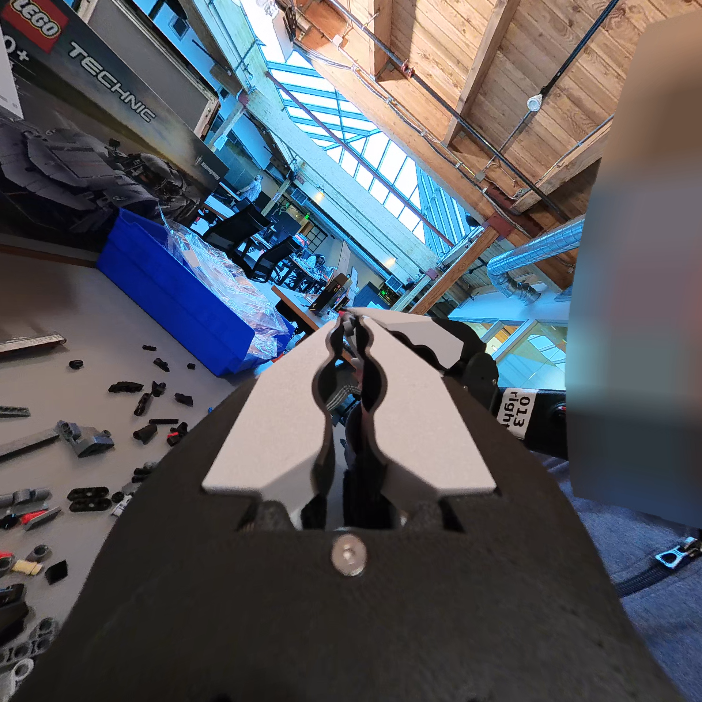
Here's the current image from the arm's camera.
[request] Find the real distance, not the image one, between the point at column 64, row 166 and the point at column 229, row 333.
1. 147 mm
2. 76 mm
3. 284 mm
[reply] 3
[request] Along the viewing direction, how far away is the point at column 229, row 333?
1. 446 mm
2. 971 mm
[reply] 1
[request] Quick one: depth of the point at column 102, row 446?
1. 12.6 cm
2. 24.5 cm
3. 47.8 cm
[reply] 2
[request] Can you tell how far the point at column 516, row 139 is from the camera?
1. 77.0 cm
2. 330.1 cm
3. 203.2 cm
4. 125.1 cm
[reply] 2
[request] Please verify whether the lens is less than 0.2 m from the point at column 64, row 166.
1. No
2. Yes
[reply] 1
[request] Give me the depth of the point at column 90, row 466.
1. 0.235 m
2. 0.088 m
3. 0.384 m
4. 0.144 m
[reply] 1
